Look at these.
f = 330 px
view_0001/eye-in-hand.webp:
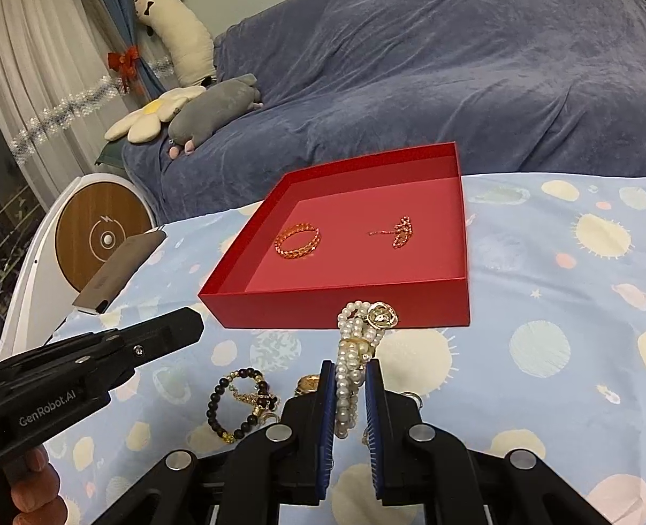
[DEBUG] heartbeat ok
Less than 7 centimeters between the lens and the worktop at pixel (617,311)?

no

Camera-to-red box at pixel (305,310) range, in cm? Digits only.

26.9

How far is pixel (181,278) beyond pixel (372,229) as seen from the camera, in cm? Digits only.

7.8

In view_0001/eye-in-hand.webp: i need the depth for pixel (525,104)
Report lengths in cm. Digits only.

60.9

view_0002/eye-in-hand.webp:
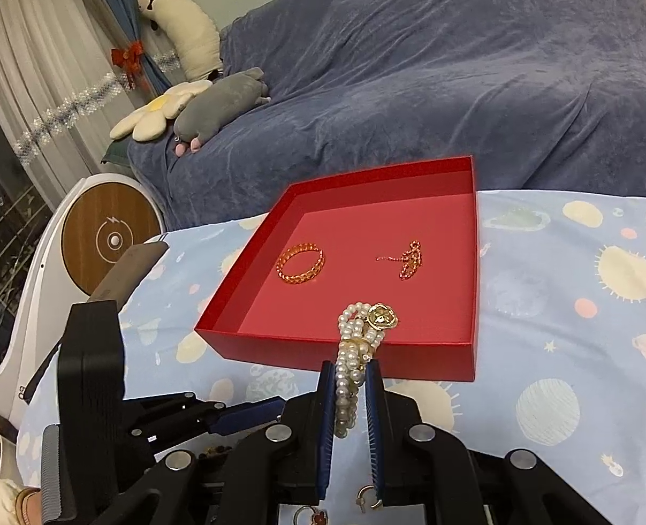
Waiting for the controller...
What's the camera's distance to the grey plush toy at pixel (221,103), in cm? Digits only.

113.2

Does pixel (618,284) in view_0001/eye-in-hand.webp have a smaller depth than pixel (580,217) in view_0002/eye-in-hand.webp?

yes

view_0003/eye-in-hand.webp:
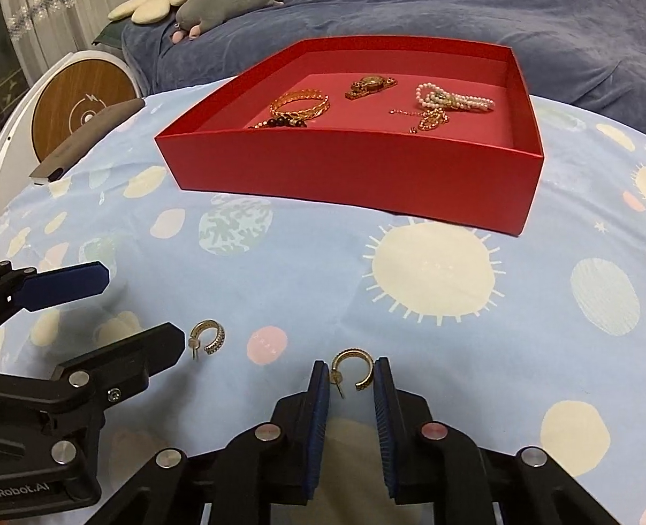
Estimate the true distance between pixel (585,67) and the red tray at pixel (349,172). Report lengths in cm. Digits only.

72.7

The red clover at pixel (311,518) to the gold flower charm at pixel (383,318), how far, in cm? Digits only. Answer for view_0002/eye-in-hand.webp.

15.2

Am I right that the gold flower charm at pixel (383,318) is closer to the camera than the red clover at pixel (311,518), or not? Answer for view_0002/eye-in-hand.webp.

yes

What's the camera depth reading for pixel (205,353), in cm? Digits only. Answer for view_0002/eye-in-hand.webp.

33.1

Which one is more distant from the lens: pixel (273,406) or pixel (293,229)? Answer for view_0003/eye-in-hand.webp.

pixel (293,229)

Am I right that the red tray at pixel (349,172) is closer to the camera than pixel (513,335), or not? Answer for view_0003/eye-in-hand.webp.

no

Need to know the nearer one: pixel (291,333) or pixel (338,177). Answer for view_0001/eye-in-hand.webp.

pixel (291,333)

